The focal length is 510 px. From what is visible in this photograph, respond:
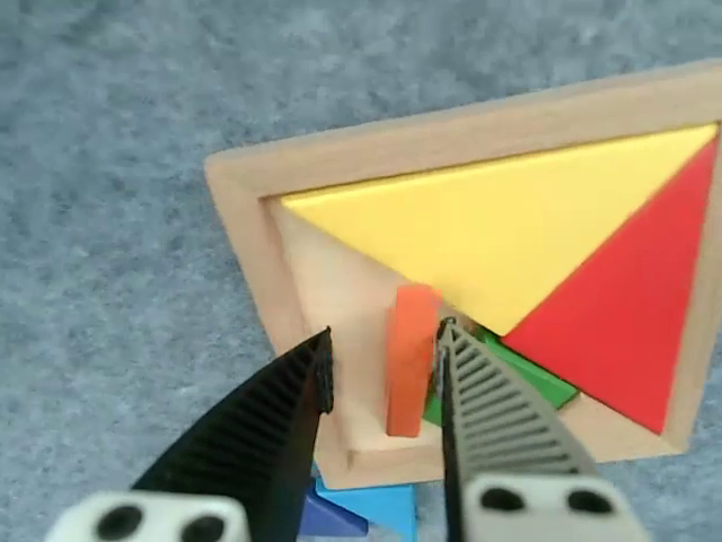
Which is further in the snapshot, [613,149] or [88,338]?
[88,338]

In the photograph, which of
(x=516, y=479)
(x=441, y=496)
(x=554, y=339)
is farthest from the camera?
(x=441, y=496)

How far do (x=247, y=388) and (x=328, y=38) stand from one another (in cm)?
7.4

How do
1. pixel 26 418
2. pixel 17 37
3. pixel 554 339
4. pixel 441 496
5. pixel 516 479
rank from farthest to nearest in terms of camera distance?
pixel 441 496, pixel 26 418, pixel 554 339, pixel 17 37, pixel 516 479

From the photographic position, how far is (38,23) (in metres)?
0.105

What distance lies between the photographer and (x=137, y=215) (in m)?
0.130

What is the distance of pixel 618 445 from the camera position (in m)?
0.165

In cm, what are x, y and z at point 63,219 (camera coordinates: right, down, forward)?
(-7.6, -1.4, 13.1)

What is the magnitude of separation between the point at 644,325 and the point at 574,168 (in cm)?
5.3

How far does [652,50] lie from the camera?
10.9 centimetres

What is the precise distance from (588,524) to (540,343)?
75mm

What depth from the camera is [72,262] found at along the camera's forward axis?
13.8 centimetres

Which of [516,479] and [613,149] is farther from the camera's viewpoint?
[613,149]

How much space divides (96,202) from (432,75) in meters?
0.087

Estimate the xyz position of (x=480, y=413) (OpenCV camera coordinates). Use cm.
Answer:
(2.2, 2.6, 9.4)

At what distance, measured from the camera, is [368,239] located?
123mm

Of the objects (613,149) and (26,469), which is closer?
(613,149)

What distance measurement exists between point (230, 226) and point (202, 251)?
0.060ft

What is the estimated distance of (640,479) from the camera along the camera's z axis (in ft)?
0.613

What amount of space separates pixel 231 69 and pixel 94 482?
0.526ft

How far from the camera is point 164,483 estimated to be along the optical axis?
0.079 metres

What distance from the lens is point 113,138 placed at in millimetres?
119

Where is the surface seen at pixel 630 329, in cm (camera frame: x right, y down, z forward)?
(7.2, 1.5, 13.8)
